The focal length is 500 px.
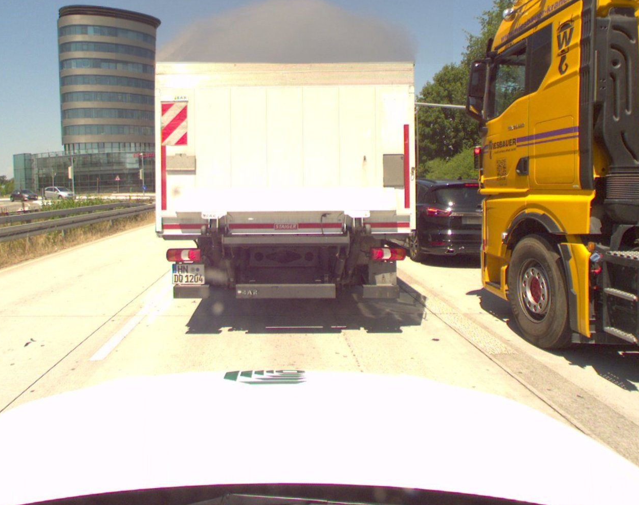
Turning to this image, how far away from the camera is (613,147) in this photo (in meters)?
4.20

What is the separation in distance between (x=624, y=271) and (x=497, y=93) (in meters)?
2.46

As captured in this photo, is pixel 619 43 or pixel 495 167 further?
pixel 495 167

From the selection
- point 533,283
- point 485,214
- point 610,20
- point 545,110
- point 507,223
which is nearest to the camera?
point 610,20

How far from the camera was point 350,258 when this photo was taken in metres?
6.23

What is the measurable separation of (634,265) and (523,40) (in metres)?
2.44

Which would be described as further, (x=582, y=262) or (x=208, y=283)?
(x=208, y=283)

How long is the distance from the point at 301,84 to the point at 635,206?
2957mm

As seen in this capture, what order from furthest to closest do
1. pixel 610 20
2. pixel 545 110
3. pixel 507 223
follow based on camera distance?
pixel 507 223 → pixel 545 110 → pixel 610 20

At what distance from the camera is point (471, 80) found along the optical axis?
580 centimetres

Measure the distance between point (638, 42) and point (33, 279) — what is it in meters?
8.52

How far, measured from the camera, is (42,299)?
647 centimetres

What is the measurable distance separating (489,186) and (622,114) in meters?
1.88

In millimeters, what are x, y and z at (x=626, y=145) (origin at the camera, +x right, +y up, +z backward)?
(2408, 879, -4230)

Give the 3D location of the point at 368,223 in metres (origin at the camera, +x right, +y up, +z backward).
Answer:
(0.44, 0.31, -5.01)

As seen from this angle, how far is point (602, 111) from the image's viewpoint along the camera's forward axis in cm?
419

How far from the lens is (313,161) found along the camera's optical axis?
4937 millimetres

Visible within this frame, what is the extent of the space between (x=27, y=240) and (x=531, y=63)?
11408 millimetres

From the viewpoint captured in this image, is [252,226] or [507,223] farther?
[507,223]

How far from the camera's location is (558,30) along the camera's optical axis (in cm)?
451

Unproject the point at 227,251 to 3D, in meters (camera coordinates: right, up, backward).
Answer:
(-1.37, 0.04, -7.02)

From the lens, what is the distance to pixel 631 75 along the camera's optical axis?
4116mm

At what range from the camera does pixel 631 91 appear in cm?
418
